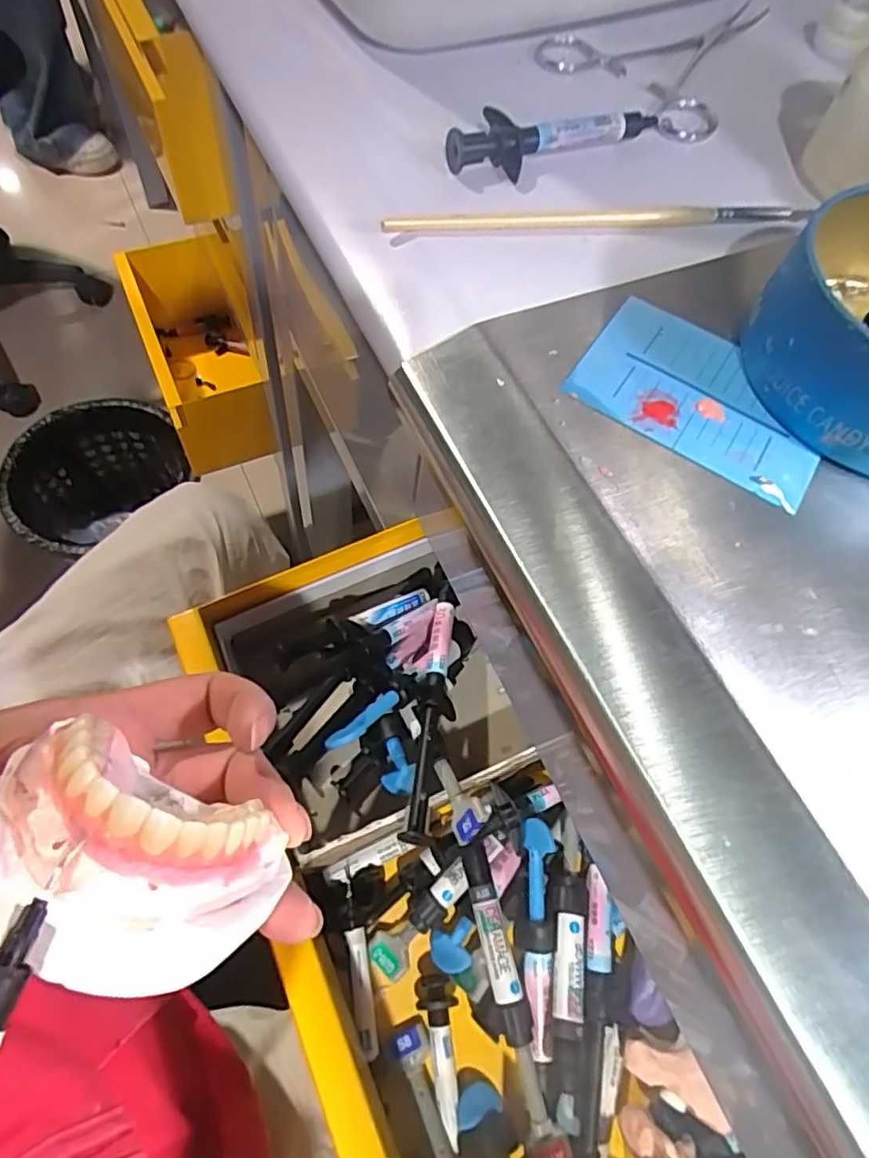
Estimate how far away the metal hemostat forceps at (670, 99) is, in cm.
31.3
